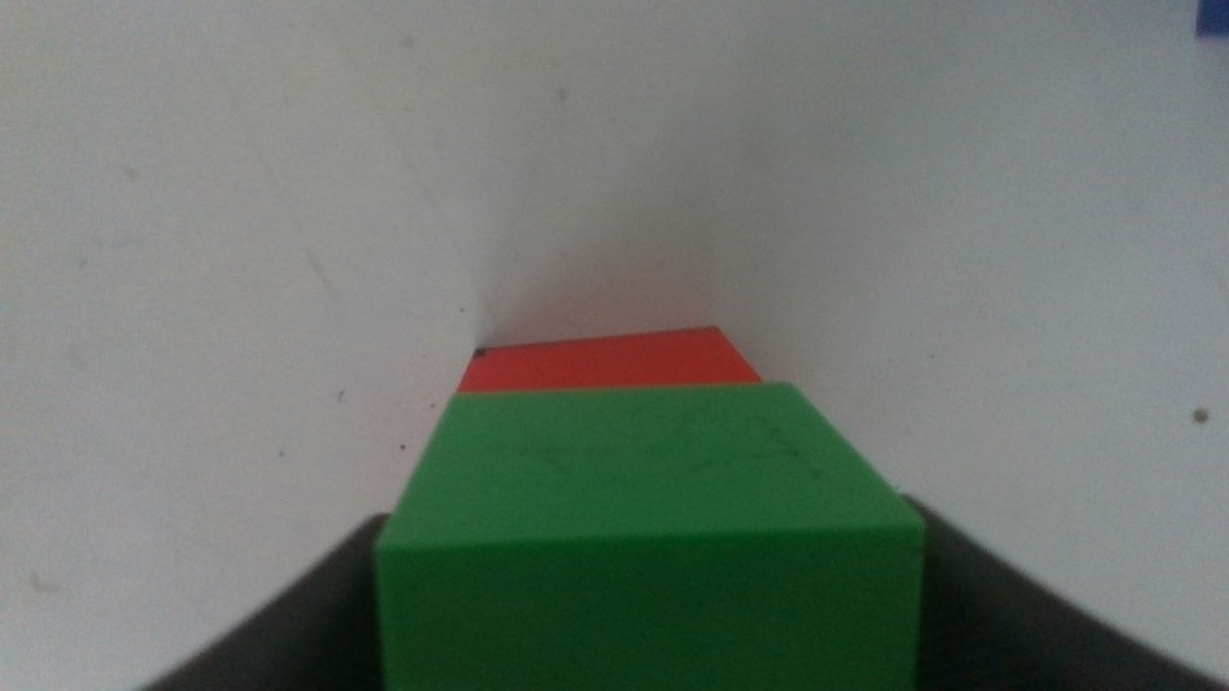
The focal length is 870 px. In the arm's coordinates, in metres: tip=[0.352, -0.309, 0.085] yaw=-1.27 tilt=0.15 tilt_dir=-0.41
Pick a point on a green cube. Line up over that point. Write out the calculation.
Green cube: pixel (650, 538)
Spot straight below the gripper: (643, 572)
Gap right in the image ~ -0.001 m
Gap up in the image ~ 0.016 m
Image right, in the arm's axes = (cos(yaw), sin(yaw)) = (cos(-1.27), sin(-1.27)) = (0.296, -0.955)
Image up, in the arm's axes = (-sin(yaw), cos(yaw)) = (0.955, 0.296)
Move = gap right * image right + gap up * image up = -0.001 * (0.296, -0.955) + 0.016 * (0.955, 0.296) = (0.015, 0.006) m
New position = tip + move = (0.352, -0.309) + (0.015, 0.006) = (0.367, -0.303) m
Distance to move = sqrt(0.015**2 + 0.006**2) = 0.016 m
Lined up already (within 0.02 m)? 0.016 < 0.02, so yes
